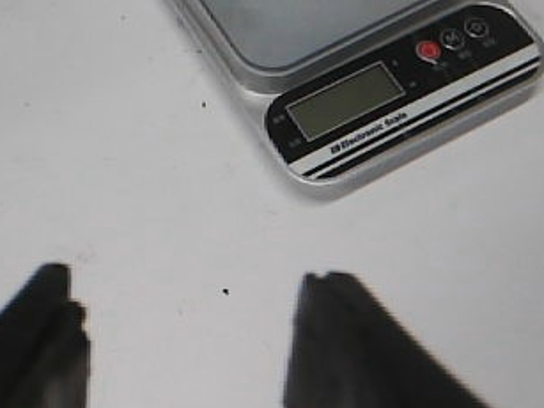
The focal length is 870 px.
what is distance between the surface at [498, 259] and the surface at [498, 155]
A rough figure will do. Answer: around 5cm
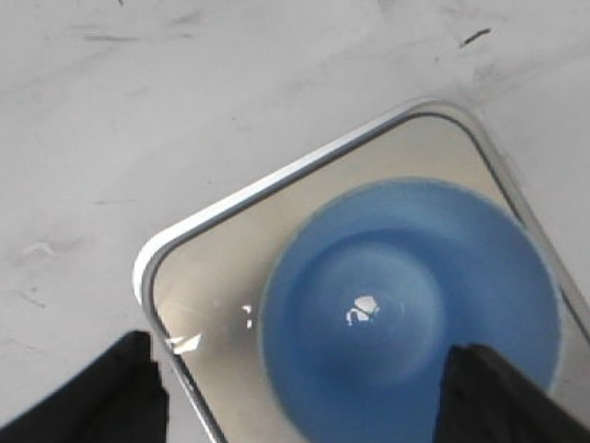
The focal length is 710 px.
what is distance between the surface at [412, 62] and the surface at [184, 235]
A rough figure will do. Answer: around 12cm
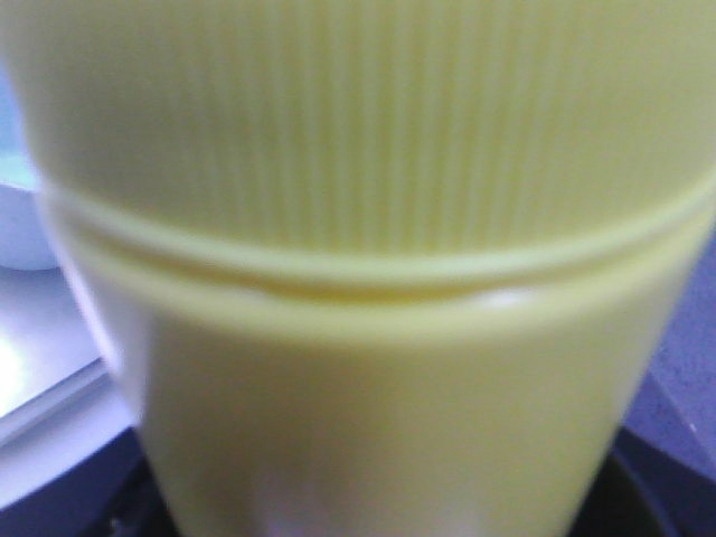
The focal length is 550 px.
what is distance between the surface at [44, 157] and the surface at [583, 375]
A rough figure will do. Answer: around 7cm
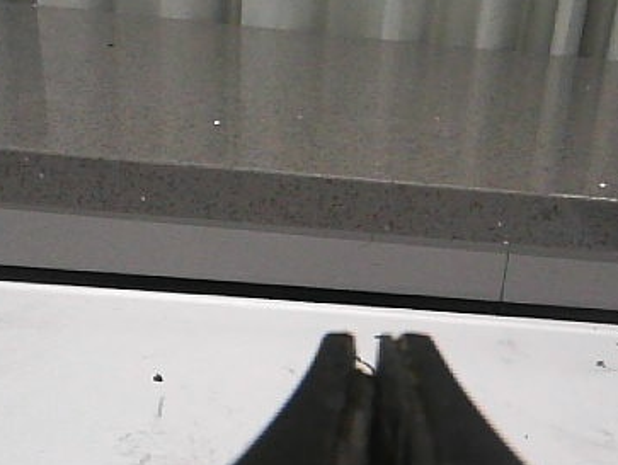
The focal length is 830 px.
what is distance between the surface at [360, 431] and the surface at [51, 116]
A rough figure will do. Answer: around 60cm
